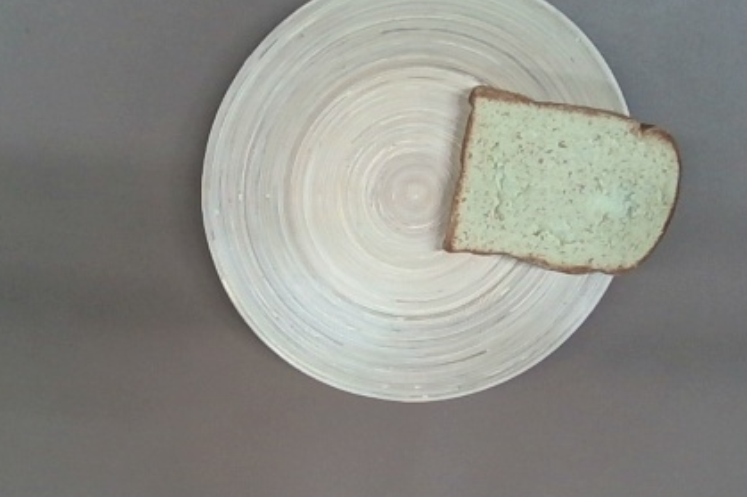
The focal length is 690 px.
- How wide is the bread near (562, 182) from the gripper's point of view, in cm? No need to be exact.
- Roughly 14cm.
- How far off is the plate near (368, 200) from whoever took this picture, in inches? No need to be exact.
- Close to 20in.
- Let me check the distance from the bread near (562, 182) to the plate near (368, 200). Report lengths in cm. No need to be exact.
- Best guess: 14cm.
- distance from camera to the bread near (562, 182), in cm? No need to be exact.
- 46cm from the camera.
